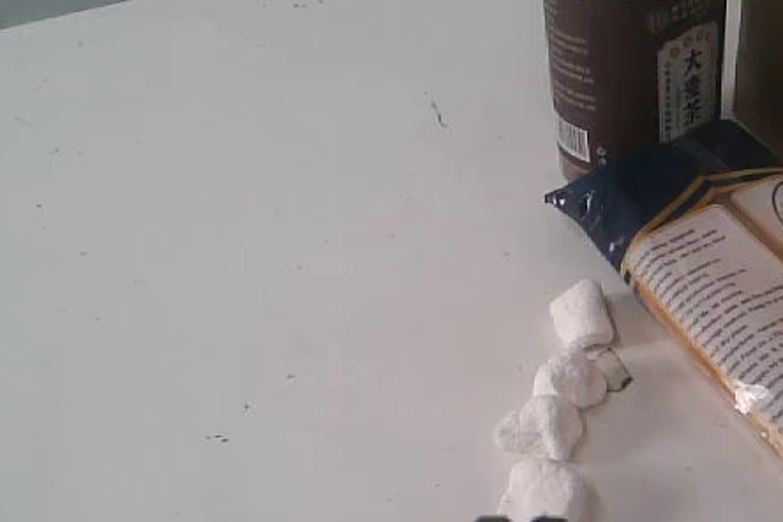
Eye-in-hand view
Does the small white sweet at (544, 427) stretch wider than 1 centimeter? (yes/no)
yes

What's the depth of the small white sweet at (544, 427) in this frame? (in centimeters)
28.7 centimeters

